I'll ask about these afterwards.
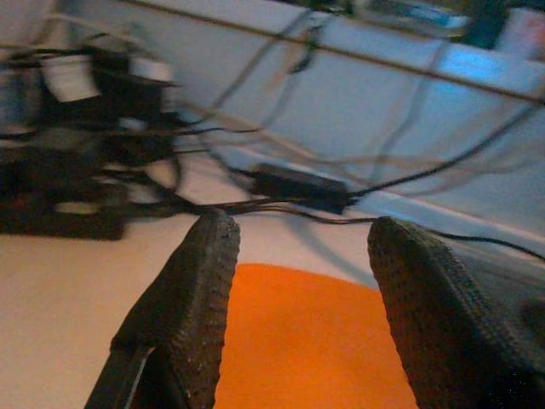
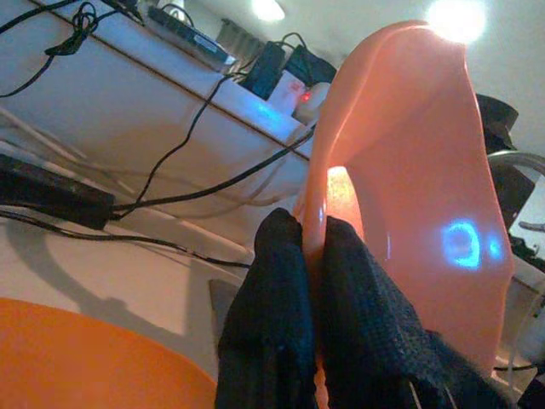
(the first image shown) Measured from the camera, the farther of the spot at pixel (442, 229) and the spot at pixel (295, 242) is the spot at pixel (442, 229).
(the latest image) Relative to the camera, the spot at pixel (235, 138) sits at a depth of nineteen inches.
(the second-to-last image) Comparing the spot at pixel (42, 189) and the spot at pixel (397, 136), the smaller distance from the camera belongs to the spot at pixel (42, 189).
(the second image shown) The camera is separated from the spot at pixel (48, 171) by seventeen inches.
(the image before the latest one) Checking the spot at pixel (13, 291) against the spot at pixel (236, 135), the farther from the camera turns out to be the spot at pixel (236, 135).
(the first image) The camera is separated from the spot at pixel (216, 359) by three inches.
